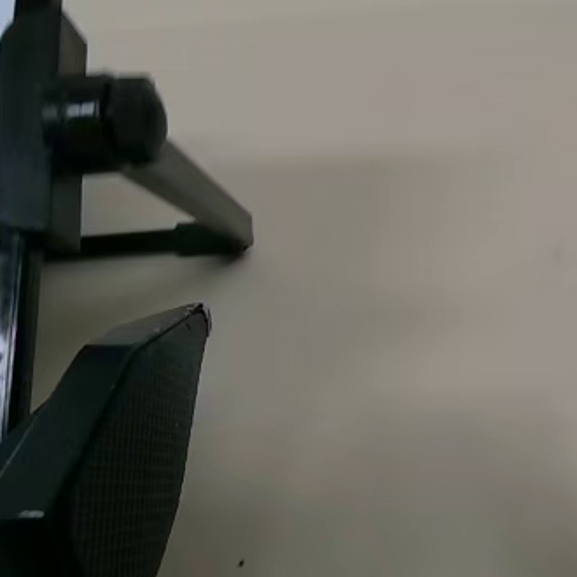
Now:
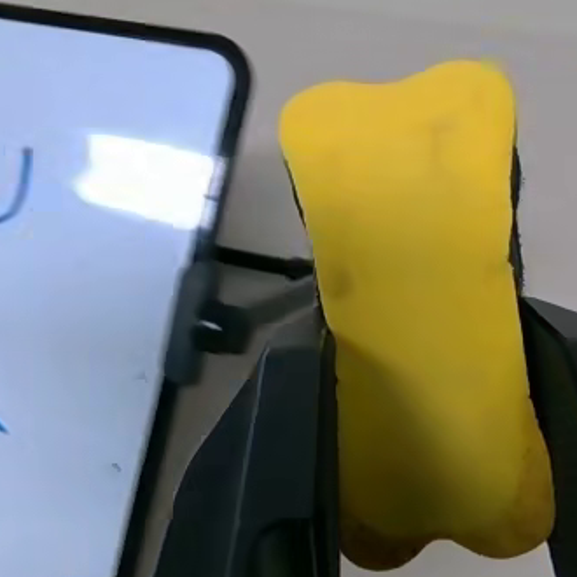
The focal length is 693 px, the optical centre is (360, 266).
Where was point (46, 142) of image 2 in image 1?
out of view
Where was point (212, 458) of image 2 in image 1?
on the gripper
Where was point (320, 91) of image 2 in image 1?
moved
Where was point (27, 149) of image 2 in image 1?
out of view
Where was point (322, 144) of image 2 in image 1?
moved
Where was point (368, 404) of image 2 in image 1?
moved
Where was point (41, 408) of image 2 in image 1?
out of view
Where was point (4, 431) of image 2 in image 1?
out of view
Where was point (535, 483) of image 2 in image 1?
moved
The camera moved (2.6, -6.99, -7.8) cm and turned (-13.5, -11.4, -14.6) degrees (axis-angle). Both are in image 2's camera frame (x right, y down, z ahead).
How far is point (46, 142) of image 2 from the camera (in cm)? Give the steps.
Match in image 1: out of view, so can't triangulate
Depth ≈ 20.6 cm
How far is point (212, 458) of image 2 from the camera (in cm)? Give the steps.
Match in image 1: it moves with the camera, so can't triangulate
Depth ≈ 6.9 cm
